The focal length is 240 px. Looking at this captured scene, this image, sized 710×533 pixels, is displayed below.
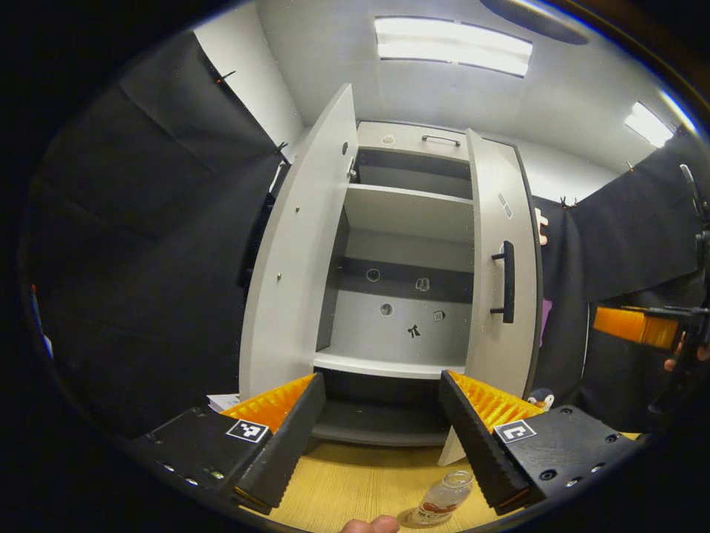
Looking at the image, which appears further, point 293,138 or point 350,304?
point 293,138

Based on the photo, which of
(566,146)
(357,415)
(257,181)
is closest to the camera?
(357,415)

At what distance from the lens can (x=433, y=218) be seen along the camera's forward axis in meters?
0.59

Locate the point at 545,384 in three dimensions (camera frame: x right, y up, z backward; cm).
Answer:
(81.3, -60.1, -67.2)

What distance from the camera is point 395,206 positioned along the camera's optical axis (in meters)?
0.57

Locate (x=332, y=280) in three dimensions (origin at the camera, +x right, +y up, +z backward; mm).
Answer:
(-58, -41, -601)

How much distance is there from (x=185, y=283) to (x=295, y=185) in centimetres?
74.6

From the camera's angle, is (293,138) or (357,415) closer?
(357,415)

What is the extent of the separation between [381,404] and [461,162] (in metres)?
0.79

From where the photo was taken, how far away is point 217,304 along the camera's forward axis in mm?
875

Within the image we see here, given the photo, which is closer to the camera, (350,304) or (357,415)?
(357,415)

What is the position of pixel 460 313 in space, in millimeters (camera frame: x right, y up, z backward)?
(312, -161, -656)

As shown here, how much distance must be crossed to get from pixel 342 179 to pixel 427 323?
49.8 cm

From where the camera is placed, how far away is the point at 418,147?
0.54 metres

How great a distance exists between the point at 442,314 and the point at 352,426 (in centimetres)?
43.6

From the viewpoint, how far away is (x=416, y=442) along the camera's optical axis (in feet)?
1.22

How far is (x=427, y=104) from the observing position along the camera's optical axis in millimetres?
1585

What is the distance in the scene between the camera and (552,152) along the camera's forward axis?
4.975 ft

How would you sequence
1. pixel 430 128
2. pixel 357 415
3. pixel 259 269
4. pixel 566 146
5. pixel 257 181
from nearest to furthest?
pixel 259 269, pixel 357 415, pixel 430 128, pixel 257 181, pixel 566 146

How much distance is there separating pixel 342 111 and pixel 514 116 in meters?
2.15

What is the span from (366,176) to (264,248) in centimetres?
56.8

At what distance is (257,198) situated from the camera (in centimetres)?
112.7

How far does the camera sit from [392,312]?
671mm
